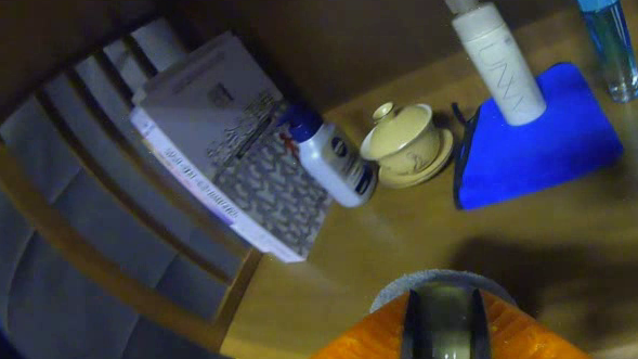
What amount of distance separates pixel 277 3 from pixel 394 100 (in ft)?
0.657

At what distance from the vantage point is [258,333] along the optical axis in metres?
0.343

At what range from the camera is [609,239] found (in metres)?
0.167

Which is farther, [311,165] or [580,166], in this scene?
[311,165]

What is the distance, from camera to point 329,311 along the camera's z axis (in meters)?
0.302

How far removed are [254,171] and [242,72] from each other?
0.132m

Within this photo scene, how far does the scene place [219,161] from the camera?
1.117 ft

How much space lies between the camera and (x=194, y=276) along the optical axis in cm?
38.6

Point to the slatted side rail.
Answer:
(90, 256)

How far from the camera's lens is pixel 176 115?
12.45 inches

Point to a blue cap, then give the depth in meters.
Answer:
(301, 123), 0.349 meters

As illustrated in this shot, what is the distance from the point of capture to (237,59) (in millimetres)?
390

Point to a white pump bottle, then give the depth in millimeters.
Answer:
[492, 50], 250 millimeters

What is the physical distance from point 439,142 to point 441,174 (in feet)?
0.120

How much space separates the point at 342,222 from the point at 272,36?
10.64 inches

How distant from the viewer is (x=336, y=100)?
0.451m

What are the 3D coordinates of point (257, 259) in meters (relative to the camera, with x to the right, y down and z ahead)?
(-0.085, 0.117, 0.448)

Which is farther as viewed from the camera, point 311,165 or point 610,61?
point 311,165

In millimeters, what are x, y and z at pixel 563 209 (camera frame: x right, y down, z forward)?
(171, 30, 209)
